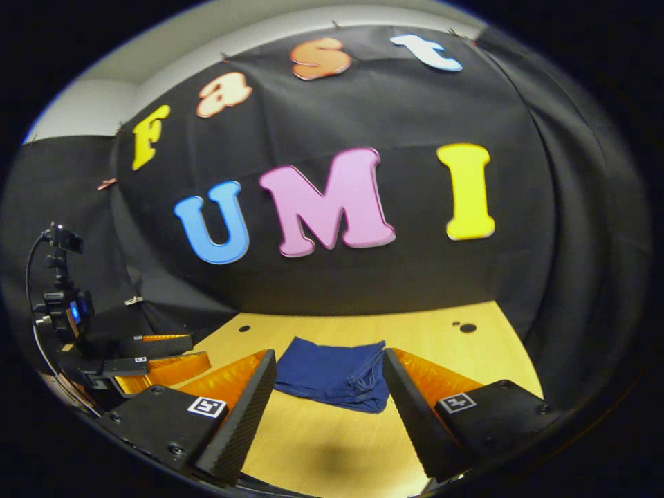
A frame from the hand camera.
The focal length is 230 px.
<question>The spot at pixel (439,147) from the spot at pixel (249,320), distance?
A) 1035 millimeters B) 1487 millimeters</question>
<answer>A</answer>
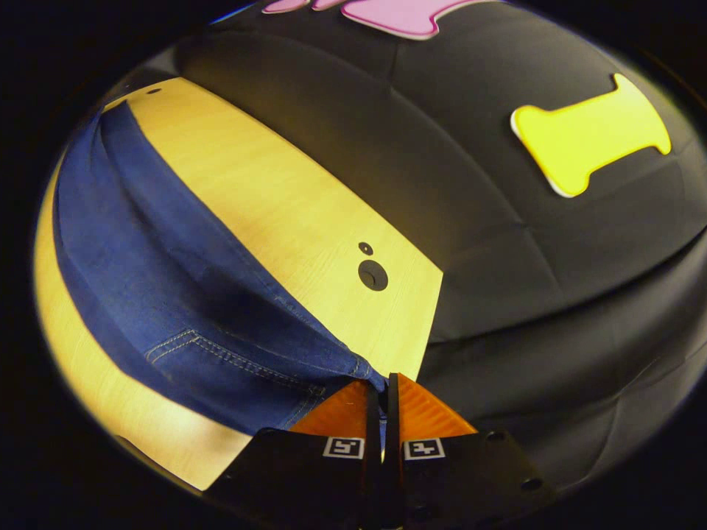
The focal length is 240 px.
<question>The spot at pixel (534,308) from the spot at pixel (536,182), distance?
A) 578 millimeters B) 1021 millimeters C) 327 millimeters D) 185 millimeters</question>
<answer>C</answer>
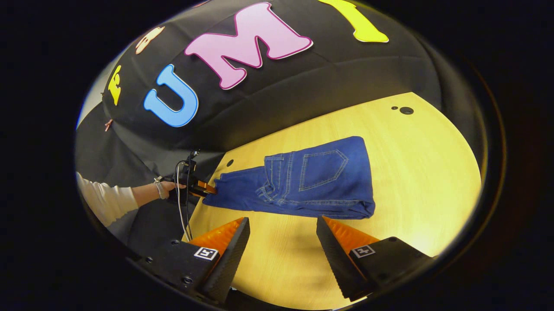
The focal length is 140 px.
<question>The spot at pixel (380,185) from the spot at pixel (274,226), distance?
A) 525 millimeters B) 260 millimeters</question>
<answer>B</answer>
